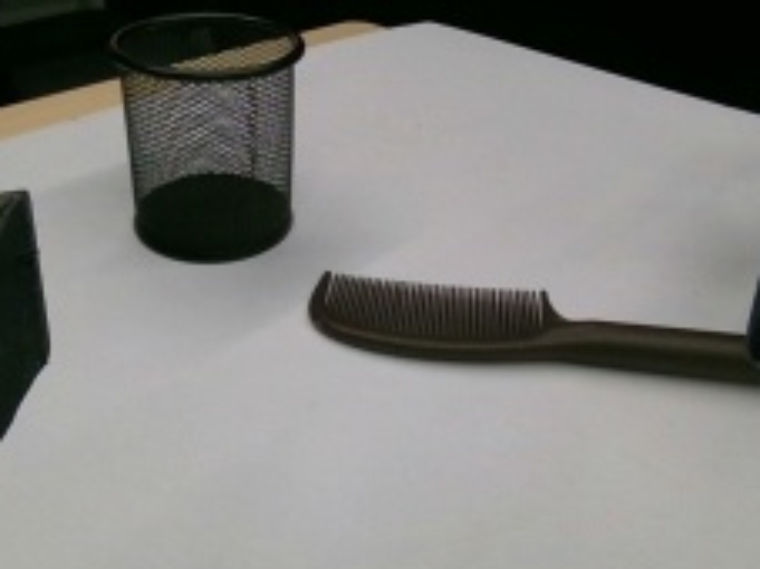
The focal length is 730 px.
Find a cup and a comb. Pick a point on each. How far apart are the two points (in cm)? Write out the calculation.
Cup: pixel (195, 128), depth ≈ 32.0 cm
Comb: pixel (406, 319), depth ≈ 32.0 cm
Gap in the image plane ≈ 12.5 cm
Depth gap = 32.0 - 32.0 = 0.0 cm
Distance = √(gap in the image plane² + depth gap²) = √(12.5² + 0.0²) = 12.5 cm
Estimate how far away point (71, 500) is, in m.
0.24
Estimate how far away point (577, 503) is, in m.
0.25
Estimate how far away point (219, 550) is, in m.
0.22
